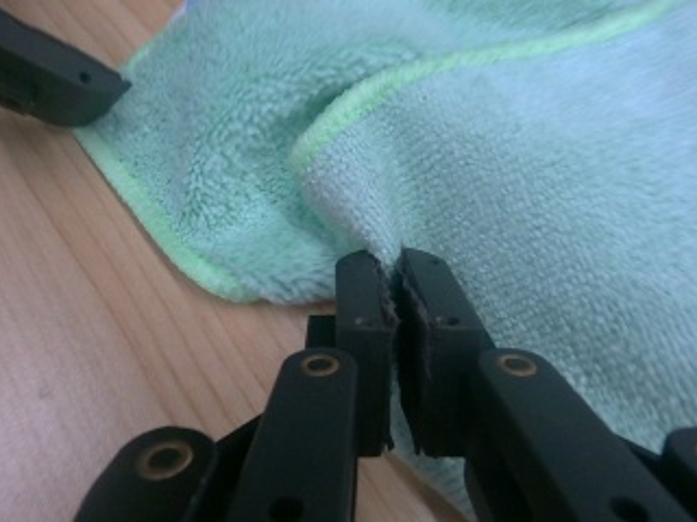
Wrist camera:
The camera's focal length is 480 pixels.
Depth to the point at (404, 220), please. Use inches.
That's 4.3 inches.
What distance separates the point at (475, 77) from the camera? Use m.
I'd say 0.128 metres.
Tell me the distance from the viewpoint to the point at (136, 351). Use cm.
Estimated at 11.5 centimetres.
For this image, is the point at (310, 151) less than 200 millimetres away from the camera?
yes
